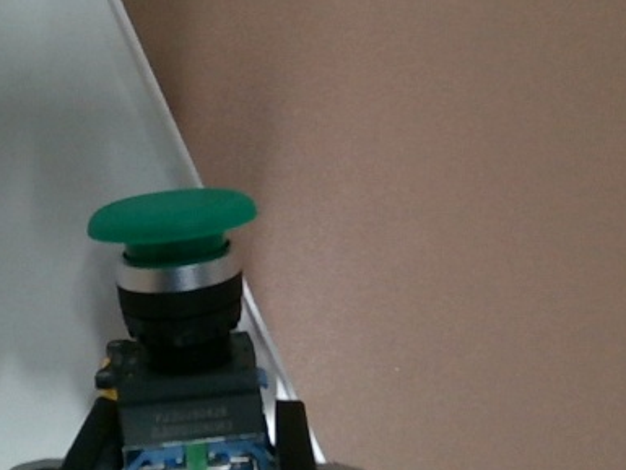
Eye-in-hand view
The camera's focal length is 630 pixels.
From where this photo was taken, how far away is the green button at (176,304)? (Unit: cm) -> 14.4 cm
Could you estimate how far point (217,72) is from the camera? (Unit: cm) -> 23.4 cm
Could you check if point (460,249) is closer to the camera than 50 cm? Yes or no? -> yes
